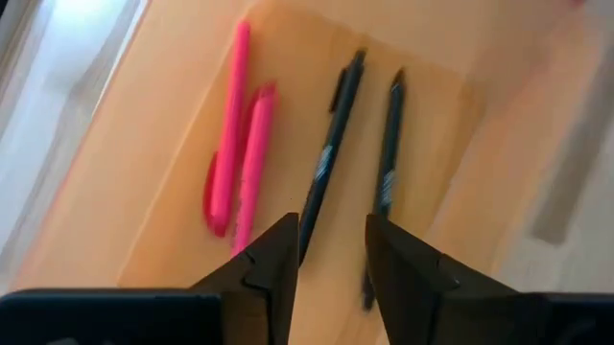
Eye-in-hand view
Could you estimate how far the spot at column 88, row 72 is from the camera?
Approximately 20 cm.
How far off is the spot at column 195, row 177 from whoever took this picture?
Approximately 20 cm.
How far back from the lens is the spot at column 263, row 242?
Approximately 8 cm.
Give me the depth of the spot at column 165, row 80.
Approximately 20 cm.
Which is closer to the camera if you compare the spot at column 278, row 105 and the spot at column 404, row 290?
The spot at column 404, row 290.
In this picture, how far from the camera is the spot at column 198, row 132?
Approximately 20 cm.
